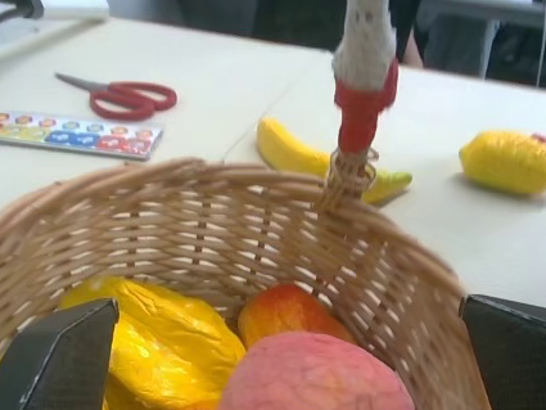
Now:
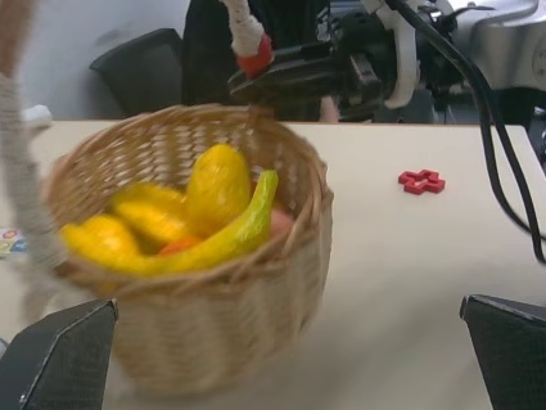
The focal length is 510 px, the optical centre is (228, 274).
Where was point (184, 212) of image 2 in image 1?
moved
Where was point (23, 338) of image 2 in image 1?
on the gripper
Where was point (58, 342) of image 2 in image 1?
on the gripper
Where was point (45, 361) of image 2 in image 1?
on the gripper
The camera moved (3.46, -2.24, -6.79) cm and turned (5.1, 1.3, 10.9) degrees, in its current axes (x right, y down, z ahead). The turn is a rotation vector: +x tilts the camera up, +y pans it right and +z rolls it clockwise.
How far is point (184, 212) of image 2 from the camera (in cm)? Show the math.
In image 1: it moved, so can't triangulate
Estimated depth ~ 38.3 cm
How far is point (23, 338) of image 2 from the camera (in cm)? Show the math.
In image 1: it moves with the camera, so can't triangulate
Estimated depth ~ 7.5 cm
